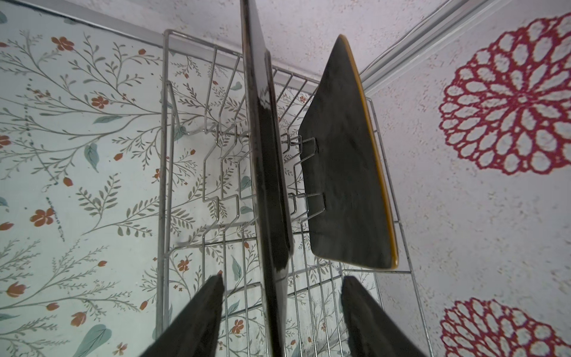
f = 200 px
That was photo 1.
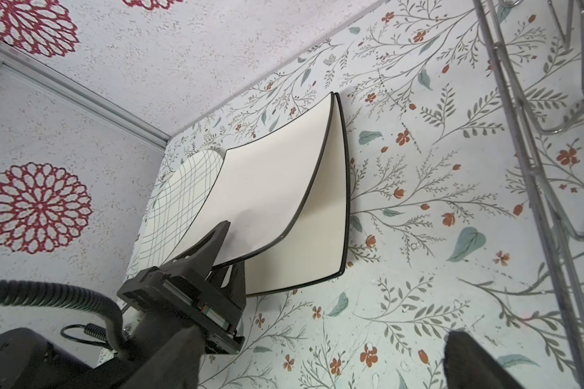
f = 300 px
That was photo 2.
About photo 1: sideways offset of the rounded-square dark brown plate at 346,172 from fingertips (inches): 2.7 to the right
